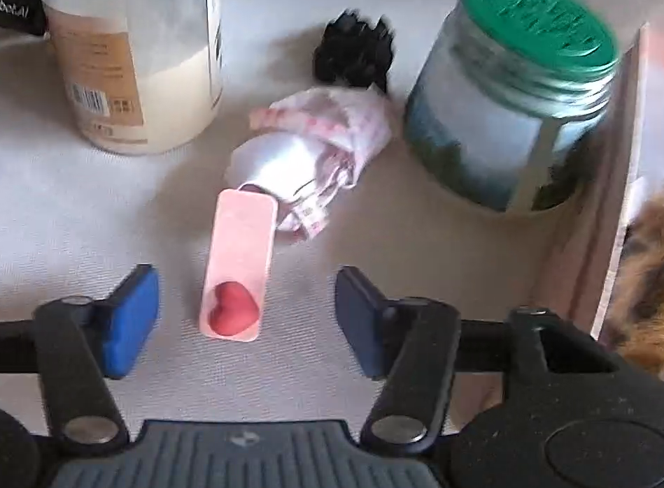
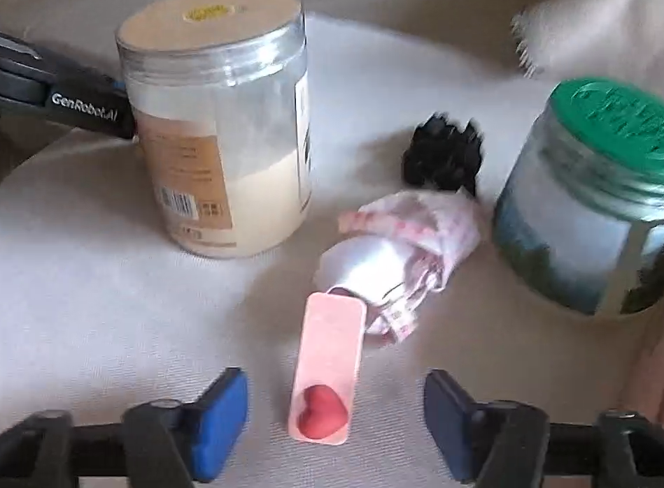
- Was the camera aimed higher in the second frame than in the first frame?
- Yes.
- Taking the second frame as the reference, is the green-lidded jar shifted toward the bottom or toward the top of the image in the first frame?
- Toward the top.
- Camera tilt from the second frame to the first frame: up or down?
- Down.
